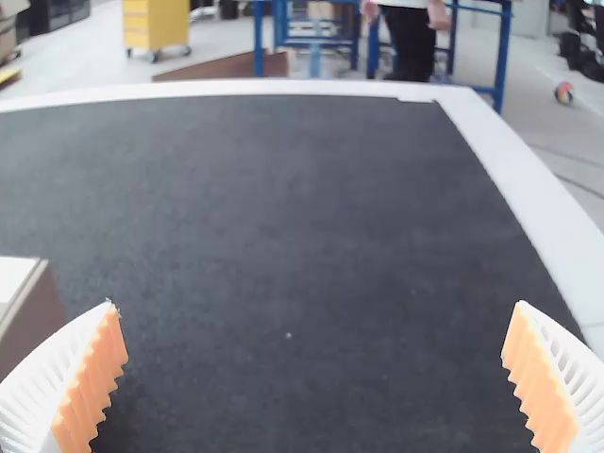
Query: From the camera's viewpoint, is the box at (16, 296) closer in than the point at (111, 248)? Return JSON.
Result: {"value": true}
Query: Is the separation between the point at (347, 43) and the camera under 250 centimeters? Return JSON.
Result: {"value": false}
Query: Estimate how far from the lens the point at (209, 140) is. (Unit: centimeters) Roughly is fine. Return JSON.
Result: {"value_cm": 73}
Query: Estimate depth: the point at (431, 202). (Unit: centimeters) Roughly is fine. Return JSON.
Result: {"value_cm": 58}
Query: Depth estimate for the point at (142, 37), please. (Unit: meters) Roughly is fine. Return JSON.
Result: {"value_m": 4.45}
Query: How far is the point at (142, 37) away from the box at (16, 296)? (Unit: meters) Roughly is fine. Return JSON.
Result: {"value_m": 4.84}
